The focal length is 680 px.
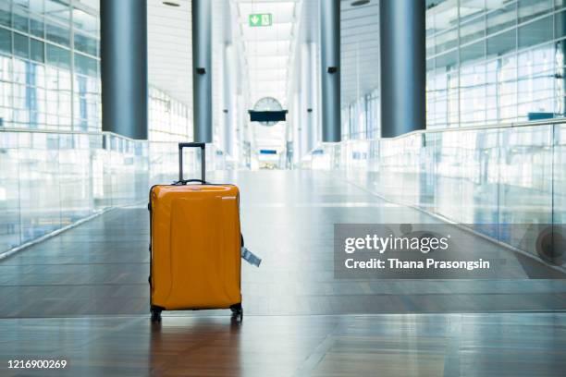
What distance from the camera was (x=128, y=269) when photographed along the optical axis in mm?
6074

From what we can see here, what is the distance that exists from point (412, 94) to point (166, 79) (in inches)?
1609

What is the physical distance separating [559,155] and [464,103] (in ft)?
77.5

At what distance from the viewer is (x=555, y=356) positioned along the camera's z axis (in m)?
3.38

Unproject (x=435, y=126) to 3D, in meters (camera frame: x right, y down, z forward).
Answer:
(7.57, -3.11, 33.62)

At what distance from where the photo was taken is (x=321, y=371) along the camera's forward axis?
3.18 meters

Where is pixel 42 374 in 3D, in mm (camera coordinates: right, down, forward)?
(-1120, 867, 3143)

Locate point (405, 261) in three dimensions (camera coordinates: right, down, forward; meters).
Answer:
(1.16, 0.70, 6.40)

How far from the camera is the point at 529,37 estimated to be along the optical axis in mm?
22719

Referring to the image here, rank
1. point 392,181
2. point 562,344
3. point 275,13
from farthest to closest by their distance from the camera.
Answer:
point 275,13 → point 392,181 → point 562,344

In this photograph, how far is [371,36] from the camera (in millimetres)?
38562

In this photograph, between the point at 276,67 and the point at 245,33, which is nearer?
the point at 245,33

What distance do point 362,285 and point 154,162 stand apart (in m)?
12.0

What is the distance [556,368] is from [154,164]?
1415cm

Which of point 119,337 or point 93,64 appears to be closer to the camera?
point 119,337

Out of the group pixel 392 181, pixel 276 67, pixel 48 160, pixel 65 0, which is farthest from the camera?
pixel 276 67

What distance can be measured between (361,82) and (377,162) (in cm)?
3900

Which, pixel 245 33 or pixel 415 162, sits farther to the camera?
pixel 245 33

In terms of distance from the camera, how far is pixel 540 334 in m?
3.79

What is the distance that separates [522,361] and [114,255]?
15.2 ft

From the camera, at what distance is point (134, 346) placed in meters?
3.62

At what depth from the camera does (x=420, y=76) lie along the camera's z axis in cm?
1507

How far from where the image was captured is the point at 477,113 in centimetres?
2755
